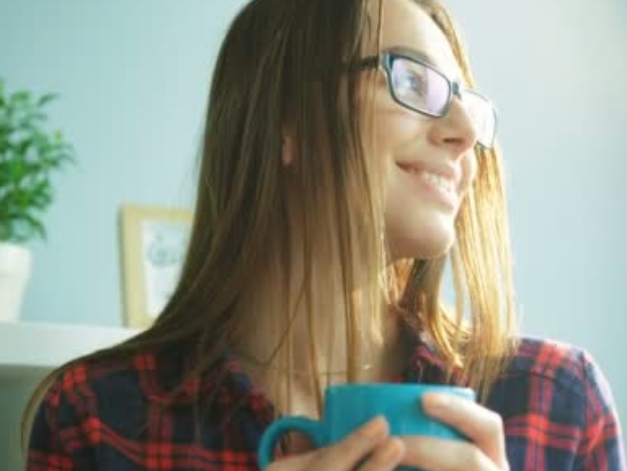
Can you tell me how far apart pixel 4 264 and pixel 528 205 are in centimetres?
120

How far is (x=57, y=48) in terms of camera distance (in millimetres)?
1612

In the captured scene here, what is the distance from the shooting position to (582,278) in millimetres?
2186

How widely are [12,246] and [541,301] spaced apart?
3.90 feet

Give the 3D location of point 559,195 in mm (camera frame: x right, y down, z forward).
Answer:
(538, -88, 2184)

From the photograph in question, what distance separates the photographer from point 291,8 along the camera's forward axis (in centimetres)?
101

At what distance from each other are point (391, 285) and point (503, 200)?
16 cm

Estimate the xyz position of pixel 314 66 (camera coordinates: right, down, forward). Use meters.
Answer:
(0.00, -0.16, 0.97)

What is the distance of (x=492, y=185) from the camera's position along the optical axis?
3.58 ft

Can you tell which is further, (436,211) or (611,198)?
(611,198)

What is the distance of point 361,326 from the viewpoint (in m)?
0.96

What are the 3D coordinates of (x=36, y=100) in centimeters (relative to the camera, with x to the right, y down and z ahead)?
(-42, -21, 157)

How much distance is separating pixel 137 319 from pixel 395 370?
59 centimetres

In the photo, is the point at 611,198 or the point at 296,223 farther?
the point at 611,198

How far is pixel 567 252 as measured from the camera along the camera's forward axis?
218 centimetres

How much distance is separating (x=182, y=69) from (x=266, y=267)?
0.82 meters

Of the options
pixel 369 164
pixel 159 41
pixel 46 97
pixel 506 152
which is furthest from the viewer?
pixel 506 152

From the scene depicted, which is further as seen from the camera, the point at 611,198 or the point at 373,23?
the point at 611,198

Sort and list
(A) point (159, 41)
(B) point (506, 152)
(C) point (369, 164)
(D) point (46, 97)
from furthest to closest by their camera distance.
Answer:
(B) point (506, 152), (A) point (159, 41), (D) point (46, 97), (C) point (369, 164)

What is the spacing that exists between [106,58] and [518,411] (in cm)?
100

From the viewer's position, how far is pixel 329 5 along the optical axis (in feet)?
3.26

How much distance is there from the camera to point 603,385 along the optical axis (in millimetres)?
1001

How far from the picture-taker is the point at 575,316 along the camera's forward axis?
85.1 inches
